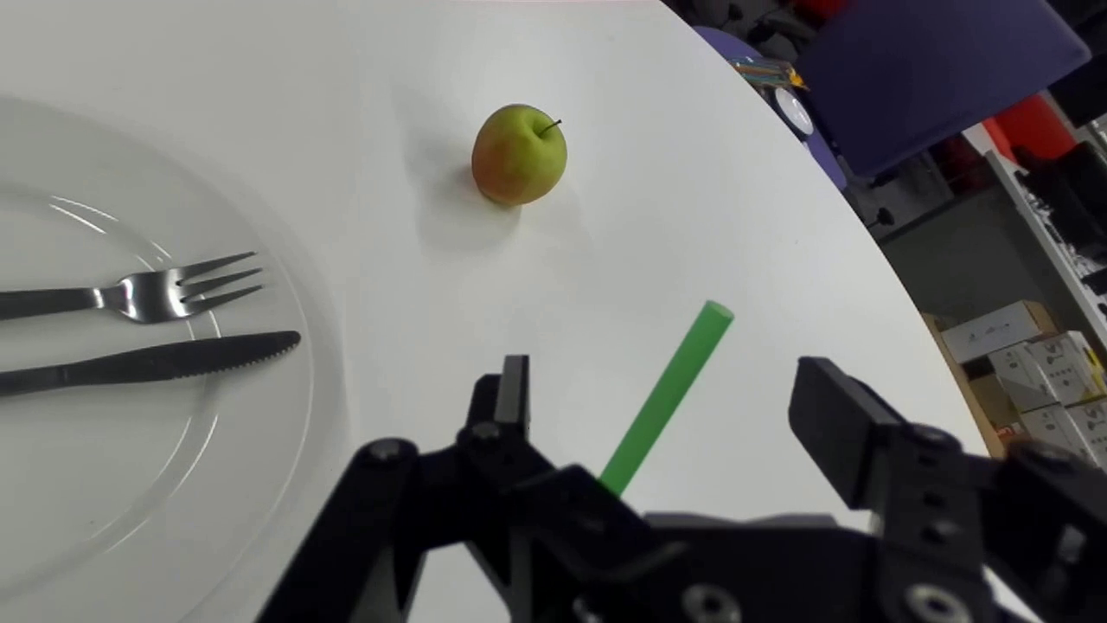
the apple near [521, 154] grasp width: 66 mm
